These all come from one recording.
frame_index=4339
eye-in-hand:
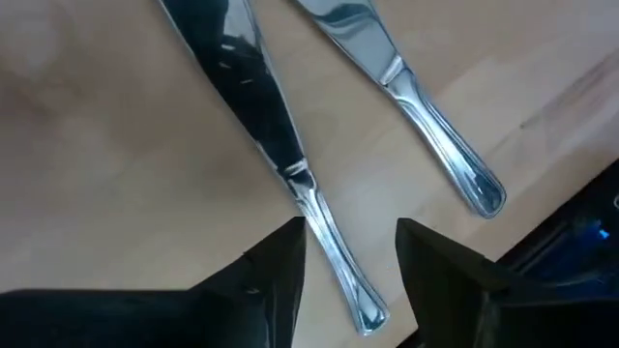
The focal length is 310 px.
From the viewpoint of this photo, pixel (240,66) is 9.6 cm away.
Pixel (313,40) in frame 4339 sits 10.4 cm from the camera.
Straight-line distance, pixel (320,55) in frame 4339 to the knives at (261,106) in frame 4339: 2.7 cm.
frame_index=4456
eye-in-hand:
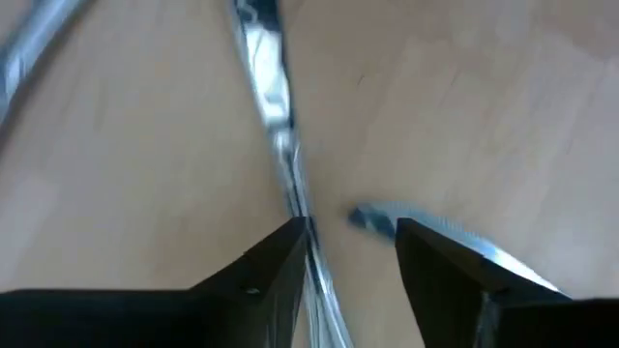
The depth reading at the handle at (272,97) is 12.9 cm.
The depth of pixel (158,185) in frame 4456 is 12.2 cm.
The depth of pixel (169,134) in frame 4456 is 12.3 cm.
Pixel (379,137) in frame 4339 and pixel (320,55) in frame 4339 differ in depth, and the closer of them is pixel (320,55) in frame 4339.
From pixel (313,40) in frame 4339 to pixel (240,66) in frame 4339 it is 2.7 cm.
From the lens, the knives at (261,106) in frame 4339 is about 10.4 cm away.
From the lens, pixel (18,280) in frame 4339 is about 9.9 cm away.
